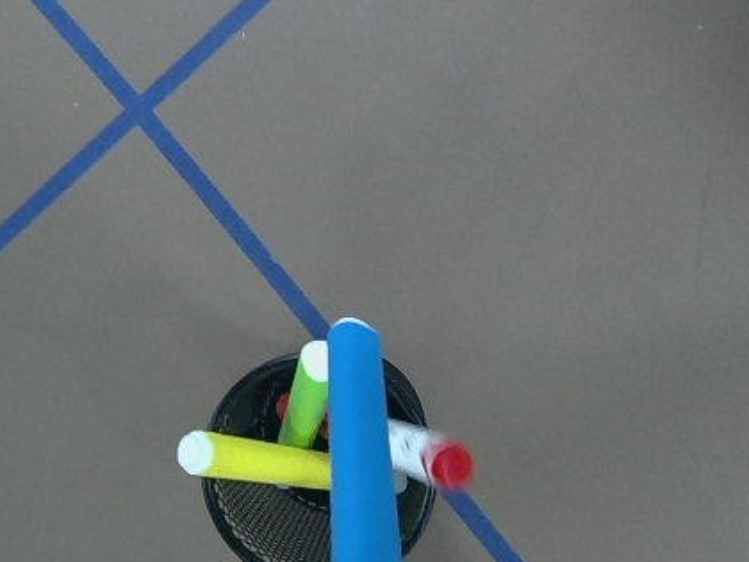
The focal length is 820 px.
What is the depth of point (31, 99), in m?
0.426
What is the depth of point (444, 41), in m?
0.398
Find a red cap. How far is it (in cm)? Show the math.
Position in the image: (453, 466)
Edges: (451, 443), (451, 487)
Span in pixels = 487 - 443 = 44 px
Real span: about 1.6 cm
Depth = focal length * real span / span in pixels = 820 * 1.6 / 44 = 29.8 cm
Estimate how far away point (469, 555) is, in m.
0.398
